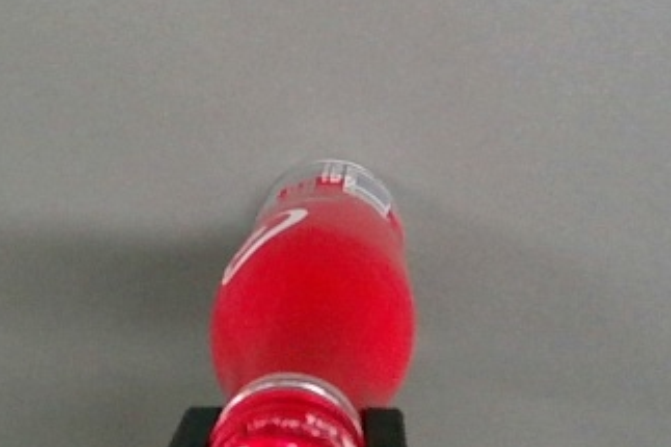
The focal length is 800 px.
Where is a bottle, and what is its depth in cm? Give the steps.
Location: (314, 302)
Opposite edges: (214, 364), (403, 374)
Size in the image = √((403 - 214)² + (374 - 364)²) = 189 px
Actual size ≈ 4.2 cm
Depth = focal length × actual size / size in the image = 800 × 4.2 / 189 = 17.8 cm
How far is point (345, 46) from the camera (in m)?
0.289
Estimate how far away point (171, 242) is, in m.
0.305
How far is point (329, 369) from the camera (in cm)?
15.7
